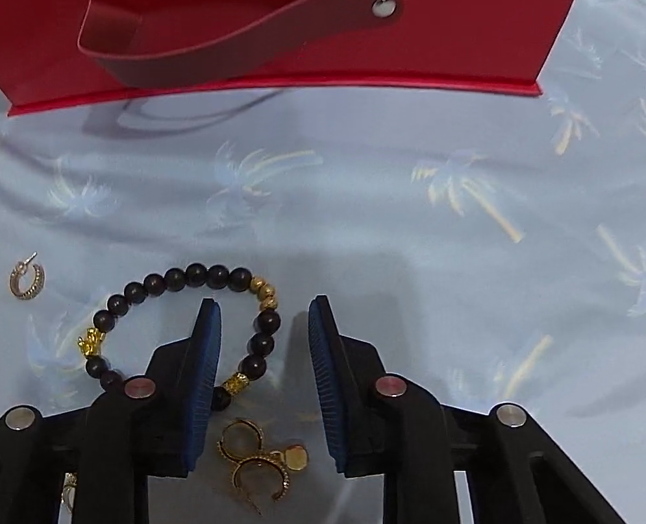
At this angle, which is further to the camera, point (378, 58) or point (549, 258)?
point (378, 58)

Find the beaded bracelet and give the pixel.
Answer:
(160, 283)

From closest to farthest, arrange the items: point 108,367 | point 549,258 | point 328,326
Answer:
1. point 328,326
2. point 108,367
3. point 549,258

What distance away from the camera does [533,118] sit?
0.185 meters

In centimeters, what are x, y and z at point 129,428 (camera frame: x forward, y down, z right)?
(6.5, 3.2, -3.5)

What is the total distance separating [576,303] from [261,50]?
0.166 meters

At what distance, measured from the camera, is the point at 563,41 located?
22.4cm

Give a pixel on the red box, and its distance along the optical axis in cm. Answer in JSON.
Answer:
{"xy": [264, 37], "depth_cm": 13.9}

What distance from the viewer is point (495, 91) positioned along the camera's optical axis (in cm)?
19.1

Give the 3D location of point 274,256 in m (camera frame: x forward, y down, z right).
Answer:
(0.148, -0.002, -0.018)

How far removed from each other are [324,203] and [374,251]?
0.028 m

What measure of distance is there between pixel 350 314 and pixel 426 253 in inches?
1.48

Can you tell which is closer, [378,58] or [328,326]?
[328,326]

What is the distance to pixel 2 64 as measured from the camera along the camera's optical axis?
152 millimetres

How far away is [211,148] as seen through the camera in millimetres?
170

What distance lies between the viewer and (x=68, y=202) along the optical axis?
0.156 metres

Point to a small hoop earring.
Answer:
[28,280]

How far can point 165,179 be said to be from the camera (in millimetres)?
162

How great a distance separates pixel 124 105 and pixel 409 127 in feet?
0.488

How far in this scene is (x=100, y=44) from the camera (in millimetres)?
131
